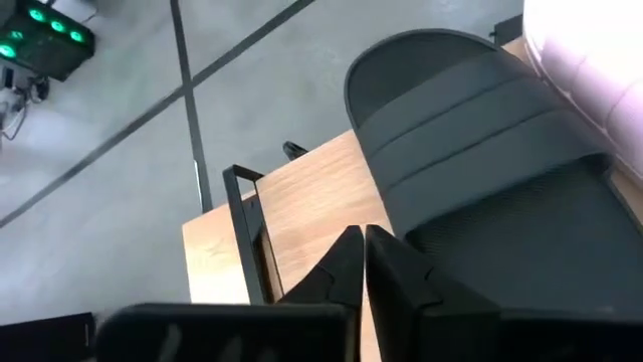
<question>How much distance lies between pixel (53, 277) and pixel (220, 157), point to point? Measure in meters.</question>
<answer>1.5 metres</answer>
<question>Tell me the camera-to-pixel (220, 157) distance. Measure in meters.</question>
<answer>1.6 metres</answer>
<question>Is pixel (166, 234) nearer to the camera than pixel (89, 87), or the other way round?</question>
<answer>pixel (166, 234)</answer>
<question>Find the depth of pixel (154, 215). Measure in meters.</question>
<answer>1.8 metres</answer>
